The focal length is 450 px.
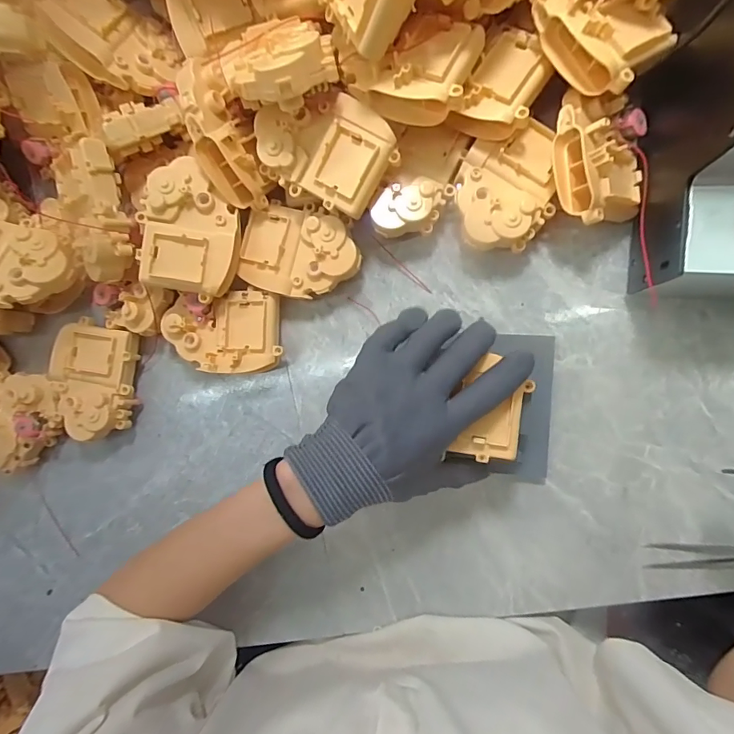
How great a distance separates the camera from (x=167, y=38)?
1.212 ft

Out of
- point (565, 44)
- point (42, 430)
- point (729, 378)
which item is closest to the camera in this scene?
point (565, 44)

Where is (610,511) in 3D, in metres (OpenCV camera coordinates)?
(0.186, 0.110, 0.342)

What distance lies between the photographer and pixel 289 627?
0.40 meters

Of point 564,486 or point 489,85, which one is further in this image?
point 564,486

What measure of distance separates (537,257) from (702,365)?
14.3 centimetres

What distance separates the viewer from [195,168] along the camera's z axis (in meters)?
0.34

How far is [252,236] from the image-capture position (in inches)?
14.27

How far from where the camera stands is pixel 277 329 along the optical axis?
0.37m

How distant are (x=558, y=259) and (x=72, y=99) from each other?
0.40m

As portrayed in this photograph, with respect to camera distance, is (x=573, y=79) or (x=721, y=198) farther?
(x=573, y=79)

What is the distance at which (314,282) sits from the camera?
0.35 metres

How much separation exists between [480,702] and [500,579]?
0.11m

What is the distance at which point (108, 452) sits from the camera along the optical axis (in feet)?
1.39

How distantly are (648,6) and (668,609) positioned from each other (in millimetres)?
641

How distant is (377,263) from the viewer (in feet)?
1.22

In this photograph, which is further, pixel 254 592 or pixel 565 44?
pixel 254 592

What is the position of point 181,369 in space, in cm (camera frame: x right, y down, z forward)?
(-16.4, 0.2, 39.7)

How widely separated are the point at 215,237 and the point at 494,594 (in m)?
0.35

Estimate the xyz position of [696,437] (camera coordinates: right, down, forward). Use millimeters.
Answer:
(244, 52, 331)

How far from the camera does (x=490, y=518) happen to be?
356 millimetres

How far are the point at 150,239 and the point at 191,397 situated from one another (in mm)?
139

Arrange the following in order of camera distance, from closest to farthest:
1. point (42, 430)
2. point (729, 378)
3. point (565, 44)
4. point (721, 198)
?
1. point (721, 198)
2. point (565, 44)
3. point (729, 378)
4. point (42, 430)
